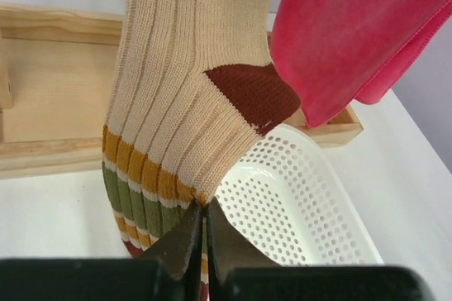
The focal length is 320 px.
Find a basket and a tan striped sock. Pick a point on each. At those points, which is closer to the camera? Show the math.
Basket: at (283, 196), depth ≈ 48.1 cm
Tan striped sock: at (200, 91), depth ≈ 13.8 cm
Compare the depths: 13.8 < 48.1
Closer to the camera: tan striped sock
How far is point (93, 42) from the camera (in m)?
0.501
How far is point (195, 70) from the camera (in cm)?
13.8
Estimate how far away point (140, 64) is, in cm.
14.1
